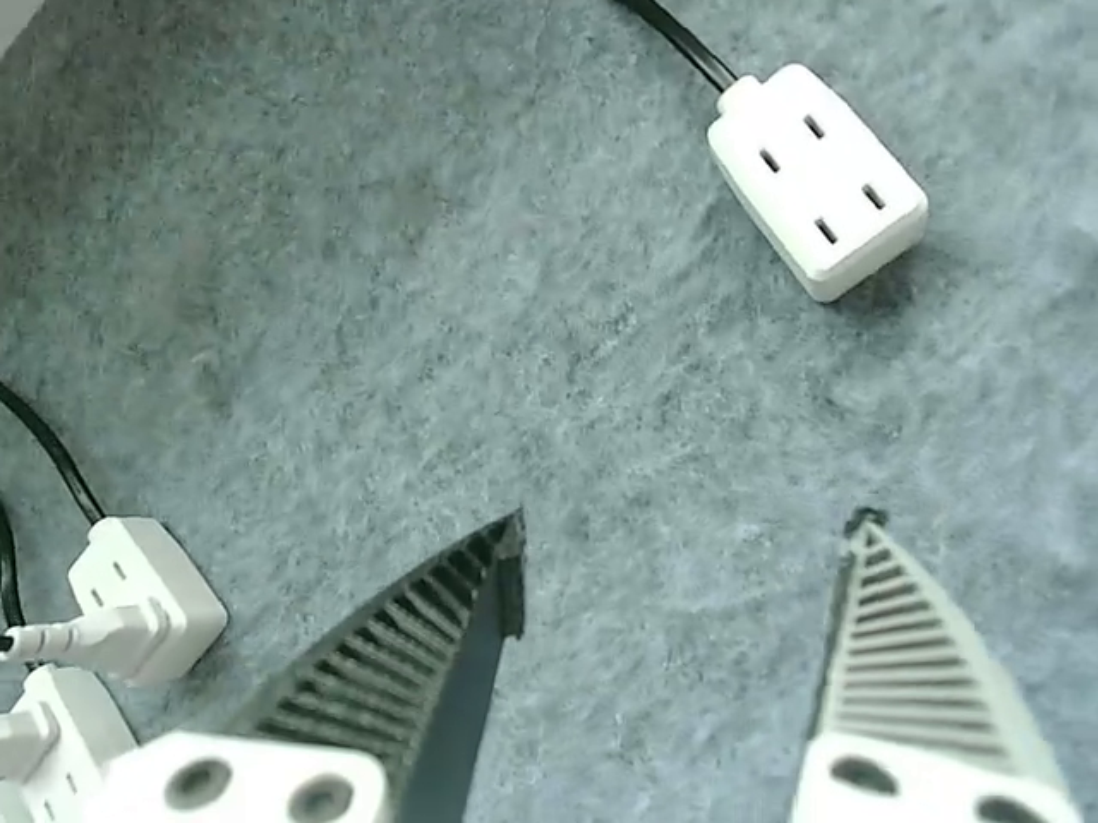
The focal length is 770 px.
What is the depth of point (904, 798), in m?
0.071
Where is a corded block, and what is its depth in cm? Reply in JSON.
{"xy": [832, 201], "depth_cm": 17.3}
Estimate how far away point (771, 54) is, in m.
0.205
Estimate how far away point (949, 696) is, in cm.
8.2
